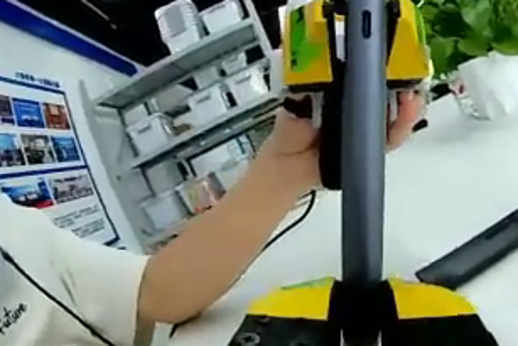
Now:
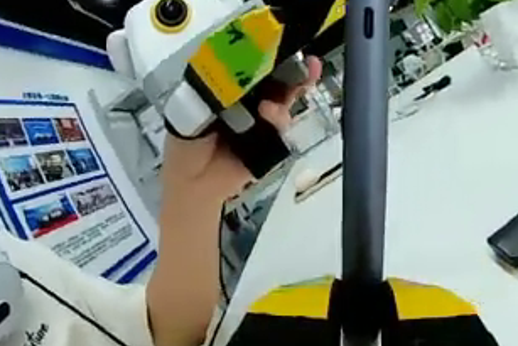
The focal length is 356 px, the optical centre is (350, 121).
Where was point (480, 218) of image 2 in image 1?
[444, 229]
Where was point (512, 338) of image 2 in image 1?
hidden
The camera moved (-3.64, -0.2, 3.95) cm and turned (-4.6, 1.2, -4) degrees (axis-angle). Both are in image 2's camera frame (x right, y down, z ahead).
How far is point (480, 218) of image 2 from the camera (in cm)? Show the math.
Match in image 1: (444, 229)
Lens distortion: too large to triangulate
Depth by eye ~ 28.4 cm
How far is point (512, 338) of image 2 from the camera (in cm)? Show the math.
Match in image 1: hidden, so can't triangulate
Depth by eye ~ 14.2 cm
